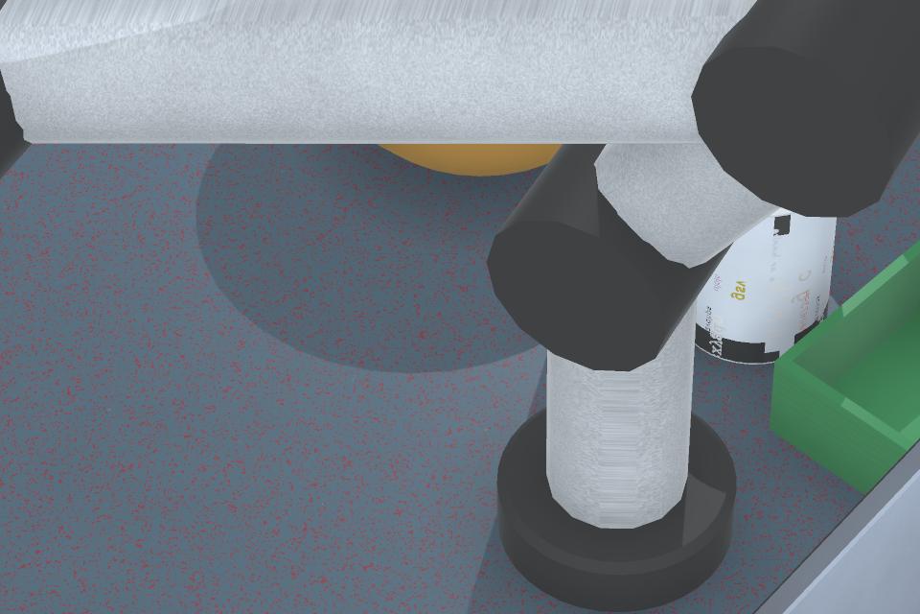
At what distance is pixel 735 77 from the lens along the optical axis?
1.299 metres

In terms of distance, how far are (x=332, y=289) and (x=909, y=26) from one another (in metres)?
0.479

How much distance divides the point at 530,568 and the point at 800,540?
0.128 meters

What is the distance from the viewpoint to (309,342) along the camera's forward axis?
5.522ft

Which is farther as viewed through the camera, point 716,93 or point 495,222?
point 495,222

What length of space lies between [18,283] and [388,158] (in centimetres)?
19.9

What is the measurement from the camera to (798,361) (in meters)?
1.612

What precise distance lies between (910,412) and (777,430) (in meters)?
0.064

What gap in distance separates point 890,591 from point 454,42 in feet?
1.266

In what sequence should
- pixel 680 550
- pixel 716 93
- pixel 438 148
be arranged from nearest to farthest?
pixel 716 93 → pixel 680 550 → pixel 438 148

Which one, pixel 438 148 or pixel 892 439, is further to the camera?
pixel 438 148

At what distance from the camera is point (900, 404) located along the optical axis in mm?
1648

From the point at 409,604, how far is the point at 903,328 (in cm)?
28.7

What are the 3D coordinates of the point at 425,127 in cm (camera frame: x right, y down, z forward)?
(-1.4, -7.0, 136.5)

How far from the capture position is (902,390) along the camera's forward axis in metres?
1.653

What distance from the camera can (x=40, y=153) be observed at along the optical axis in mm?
1773

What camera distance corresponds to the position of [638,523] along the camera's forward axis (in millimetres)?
1557

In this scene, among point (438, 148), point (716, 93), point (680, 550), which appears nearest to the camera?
point (716, 93)

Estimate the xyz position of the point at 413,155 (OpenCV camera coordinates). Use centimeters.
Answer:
(-2.3, -7.4, 170.9)

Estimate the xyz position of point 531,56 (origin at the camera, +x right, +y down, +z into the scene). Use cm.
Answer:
(2.7, -9.6, 133.6)

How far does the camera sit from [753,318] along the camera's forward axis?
1.640m

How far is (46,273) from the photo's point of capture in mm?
1716

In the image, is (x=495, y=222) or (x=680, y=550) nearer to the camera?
(x=680, y=550)
